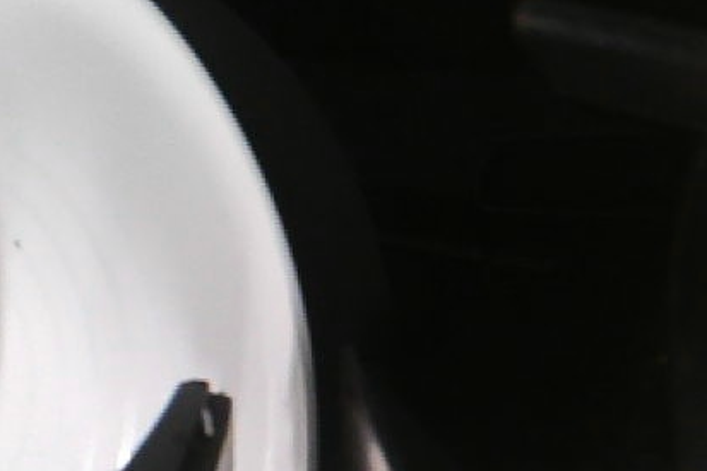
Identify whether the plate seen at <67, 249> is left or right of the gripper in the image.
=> left
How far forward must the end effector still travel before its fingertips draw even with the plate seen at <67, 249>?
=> 5.4 cm
